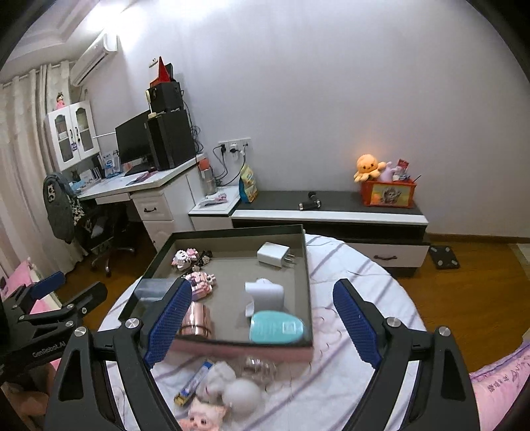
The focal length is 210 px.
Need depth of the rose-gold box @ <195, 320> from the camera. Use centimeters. About 24.3 cm.
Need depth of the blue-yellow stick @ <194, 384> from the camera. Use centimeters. About 18.7 cm.
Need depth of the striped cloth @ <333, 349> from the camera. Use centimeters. About 21.9 cm.
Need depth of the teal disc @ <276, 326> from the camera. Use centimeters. About 22.9 cm.
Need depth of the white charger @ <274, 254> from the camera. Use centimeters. About 36.4 cm.
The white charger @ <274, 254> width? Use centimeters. About 4.0 cm.
